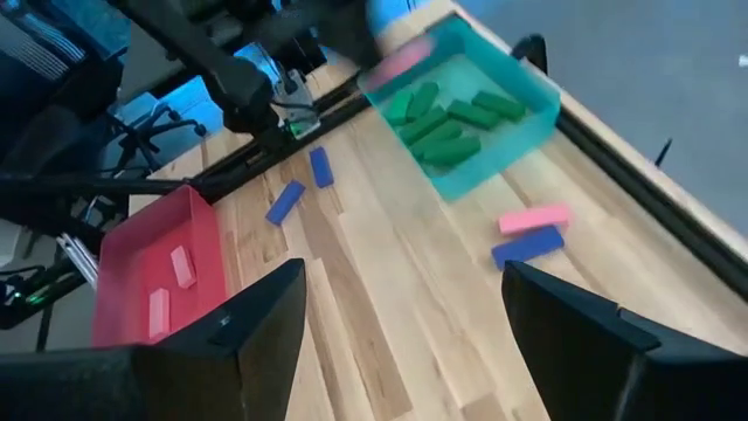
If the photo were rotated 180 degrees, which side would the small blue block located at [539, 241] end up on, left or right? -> Left
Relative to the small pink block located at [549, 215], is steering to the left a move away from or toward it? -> Away from
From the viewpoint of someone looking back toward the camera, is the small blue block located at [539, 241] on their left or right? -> Left
